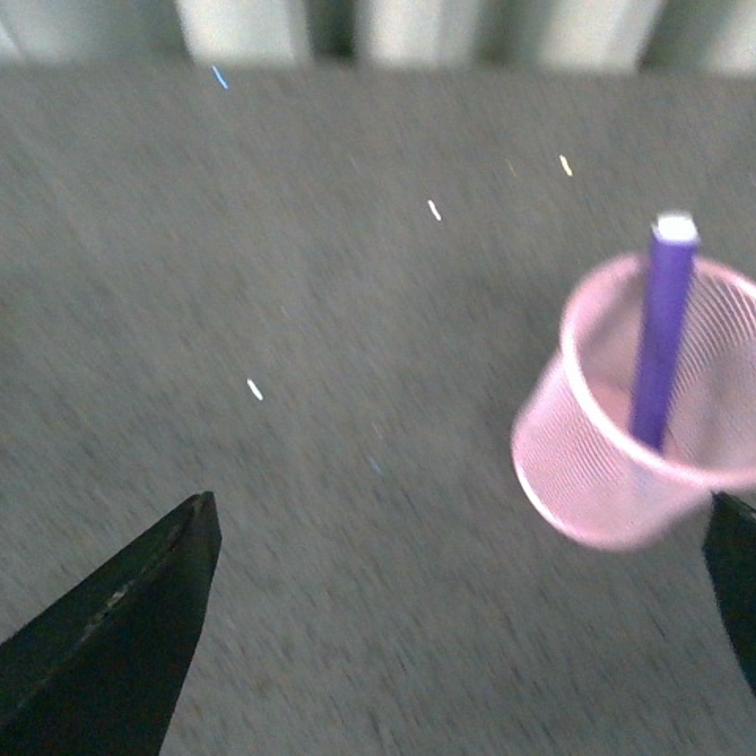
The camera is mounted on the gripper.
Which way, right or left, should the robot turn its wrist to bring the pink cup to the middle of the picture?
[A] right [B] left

A

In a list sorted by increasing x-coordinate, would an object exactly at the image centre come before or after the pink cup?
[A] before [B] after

A

